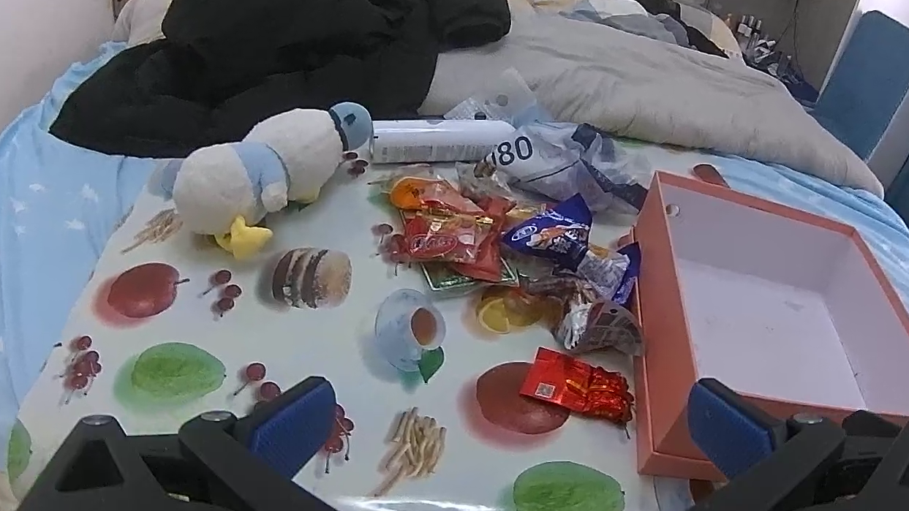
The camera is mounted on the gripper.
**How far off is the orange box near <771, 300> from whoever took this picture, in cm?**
About 67.7 cm from the camera.

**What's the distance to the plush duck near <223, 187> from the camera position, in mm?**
I'd estimate 501 mm.

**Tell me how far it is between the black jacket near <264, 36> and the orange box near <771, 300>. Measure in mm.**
They're about 814 mm apart.

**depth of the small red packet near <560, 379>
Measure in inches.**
19.8 in or so.

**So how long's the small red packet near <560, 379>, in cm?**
10.3 cm.

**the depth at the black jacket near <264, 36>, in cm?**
Looks like 70.9 cm.

